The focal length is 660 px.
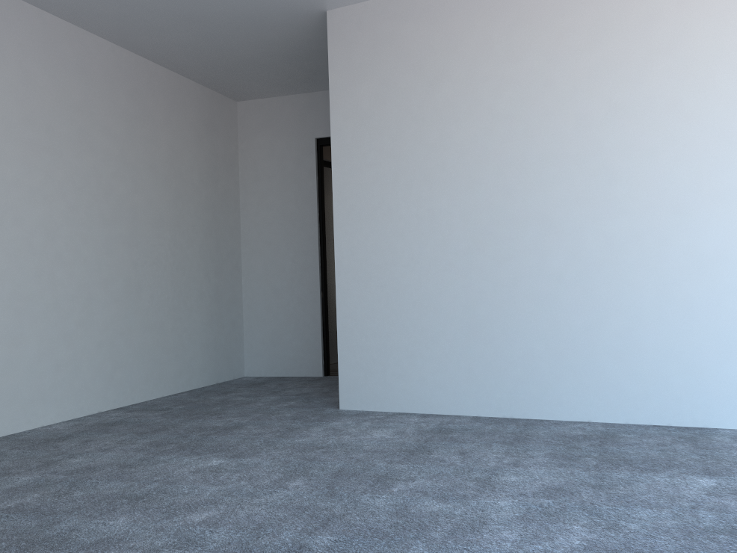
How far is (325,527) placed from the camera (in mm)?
2049

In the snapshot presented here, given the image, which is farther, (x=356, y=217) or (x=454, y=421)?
(x=356, y=217)

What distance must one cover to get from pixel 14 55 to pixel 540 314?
11.0 feet

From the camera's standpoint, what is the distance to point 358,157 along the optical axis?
13.3ft

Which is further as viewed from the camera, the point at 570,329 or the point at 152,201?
the point at 152,201

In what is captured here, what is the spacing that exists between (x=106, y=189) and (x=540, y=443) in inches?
131

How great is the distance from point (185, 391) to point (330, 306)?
6.42 feet

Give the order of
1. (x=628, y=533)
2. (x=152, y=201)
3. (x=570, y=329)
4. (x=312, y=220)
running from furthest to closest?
1. (x=312, y=220)
2. (x=152, y=201)
3. (x=570, y=329)
4. (x=628, y=533)

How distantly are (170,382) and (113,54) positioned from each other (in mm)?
2386

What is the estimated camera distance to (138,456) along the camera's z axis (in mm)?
3163

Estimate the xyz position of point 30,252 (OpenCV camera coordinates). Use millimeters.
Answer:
(-1955, -143, 4068)

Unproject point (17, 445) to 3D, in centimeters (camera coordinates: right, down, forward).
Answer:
(-179, 86, 360)

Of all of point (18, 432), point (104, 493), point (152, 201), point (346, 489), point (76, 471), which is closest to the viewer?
point (346, 489)

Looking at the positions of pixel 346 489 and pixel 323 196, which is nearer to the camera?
pixel 346 489

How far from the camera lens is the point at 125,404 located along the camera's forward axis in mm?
4717

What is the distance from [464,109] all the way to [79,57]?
8.40 feet

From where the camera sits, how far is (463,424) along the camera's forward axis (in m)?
3.47

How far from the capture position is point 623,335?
128 inches

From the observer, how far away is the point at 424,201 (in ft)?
12.6

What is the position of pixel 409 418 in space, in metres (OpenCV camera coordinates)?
(0.23, 0.80, 3.69)

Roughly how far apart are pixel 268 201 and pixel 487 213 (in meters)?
2.87

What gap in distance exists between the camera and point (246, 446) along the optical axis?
3.24 meters

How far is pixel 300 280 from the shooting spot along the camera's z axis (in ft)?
19.4
